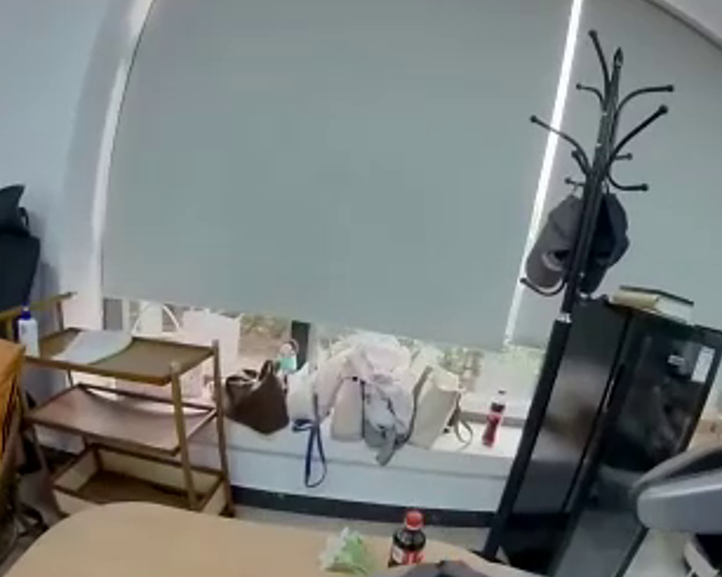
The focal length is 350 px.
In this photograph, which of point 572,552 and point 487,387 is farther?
point 487,387

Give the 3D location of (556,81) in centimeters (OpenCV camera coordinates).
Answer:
(73.8, -88.8, 128.0)

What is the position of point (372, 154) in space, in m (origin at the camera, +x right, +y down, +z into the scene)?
(0.034, -0.503, 1.356)

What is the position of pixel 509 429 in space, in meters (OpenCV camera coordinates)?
(0.664, 0.626, 1.418)

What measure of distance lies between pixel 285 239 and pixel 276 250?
0.188ft

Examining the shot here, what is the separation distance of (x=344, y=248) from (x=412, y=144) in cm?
46.4

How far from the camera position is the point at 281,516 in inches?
48.67

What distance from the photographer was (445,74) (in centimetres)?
131.4

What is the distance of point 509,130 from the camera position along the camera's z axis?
1310 millimetres

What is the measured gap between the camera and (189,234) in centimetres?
143.3

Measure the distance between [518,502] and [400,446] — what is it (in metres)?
0.487

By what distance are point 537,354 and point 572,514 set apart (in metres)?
0.850

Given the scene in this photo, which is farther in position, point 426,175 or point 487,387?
point 487,387

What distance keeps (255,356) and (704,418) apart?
2338mm

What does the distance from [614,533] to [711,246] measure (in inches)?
55.37

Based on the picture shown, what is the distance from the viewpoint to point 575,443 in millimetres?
845

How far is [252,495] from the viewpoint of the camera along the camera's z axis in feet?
4.183

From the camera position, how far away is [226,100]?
4.545 ft

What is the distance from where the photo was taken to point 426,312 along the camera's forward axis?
1384mm

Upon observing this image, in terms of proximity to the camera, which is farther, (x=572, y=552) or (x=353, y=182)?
(x=353, y=182)

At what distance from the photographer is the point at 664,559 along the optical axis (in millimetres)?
933
